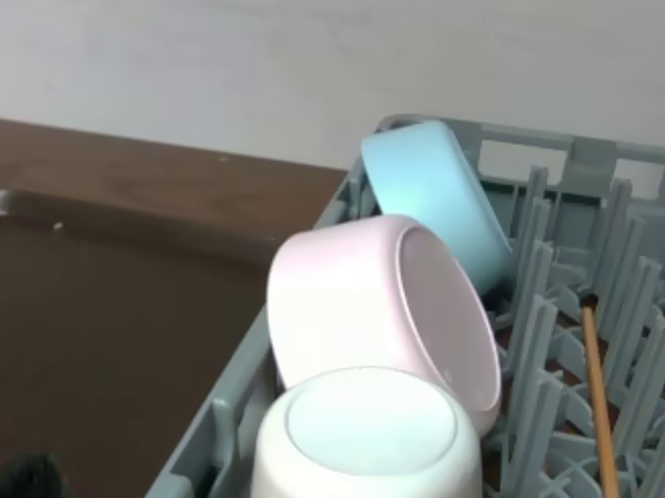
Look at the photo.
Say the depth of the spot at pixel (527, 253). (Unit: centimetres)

47 cm.

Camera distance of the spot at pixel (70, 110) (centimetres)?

69 cm.

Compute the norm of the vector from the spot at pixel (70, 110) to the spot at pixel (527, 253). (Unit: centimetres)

48 cm.

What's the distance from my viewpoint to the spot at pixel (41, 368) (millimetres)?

370 mm.

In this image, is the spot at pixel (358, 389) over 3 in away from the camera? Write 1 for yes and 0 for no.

1

